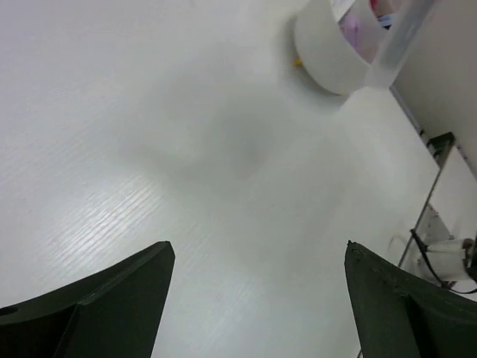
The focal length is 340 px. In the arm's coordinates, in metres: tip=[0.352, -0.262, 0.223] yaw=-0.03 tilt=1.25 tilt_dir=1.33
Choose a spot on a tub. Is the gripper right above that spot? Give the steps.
Tub: at (324, 60)
Spot straight below the gripper: (142, 287)
Error right in the picture: about 0.191 m
Error up in the picture: about 0.304 m
Picture right, in the arm's axes = (cos(yaw), sin(yaw)) = (cos(-0.03), sin(-0.03)) = (1.000, -0.030)
Picture up, in the arm's axes = (-sin(yaw), cos(yaw)) = (0.030, 1.000)
Move = error right * picture right + error up * picture up = 0.191 * (1.000, -0.030) + 0.304 * (0.030, 1.000) = (0.200, 0.298) m
Goal = tip + move = (0.352, -0.262) + (0.200, 0.298) = (0.552, 0.036) m
Length of the move = sqrt(0.200^2 + 0.298^2) = 0.359 m
Lined up (within 0.02 m)? 0.359 >= 0.02, so no
